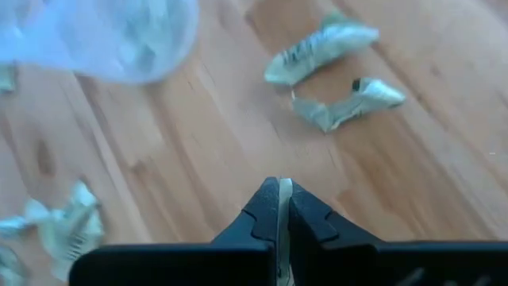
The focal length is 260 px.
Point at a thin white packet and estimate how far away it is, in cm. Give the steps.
Position in the image: (375, 96)
Opposite edges: (298, 115), (400, 92)
Apparent size = √((400 − 298)² + (115 − 92)²) = 105 px
Real size ≈ 5.1 cm
Depth = focal length × real size / apparent size = 260 × 5.1 / 105 = 12.6 cm
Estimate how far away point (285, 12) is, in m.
0.150
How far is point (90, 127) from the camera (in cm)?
19.7
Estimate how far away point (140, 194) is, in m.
0.176
